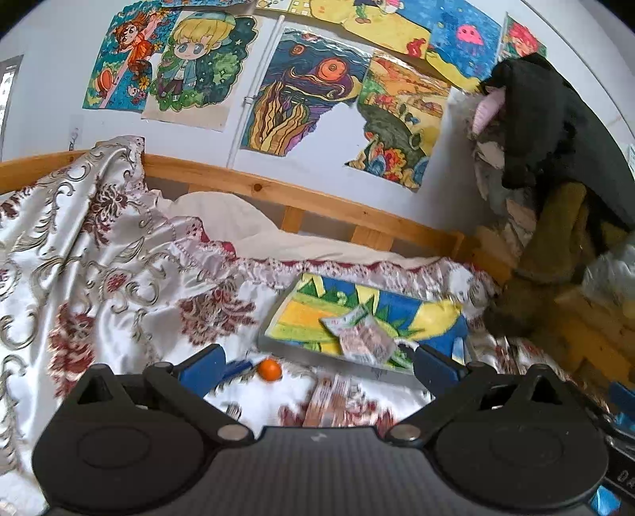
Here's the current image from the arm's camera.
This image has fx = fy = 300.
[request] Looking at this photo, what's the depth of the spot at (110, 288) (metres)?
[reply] ~0.372 metres.
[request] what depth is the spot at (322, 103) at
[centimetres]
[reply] ~69.5 centimetres.
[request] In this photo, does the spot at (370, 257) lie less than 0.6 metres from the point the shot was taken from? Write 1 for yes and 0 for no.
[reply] 0
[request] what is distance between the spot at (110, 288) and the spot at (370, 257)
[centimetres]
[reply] ~57.8 centimetres.
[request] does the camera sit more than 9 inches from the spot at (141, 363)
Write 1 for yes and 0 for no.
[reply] 1
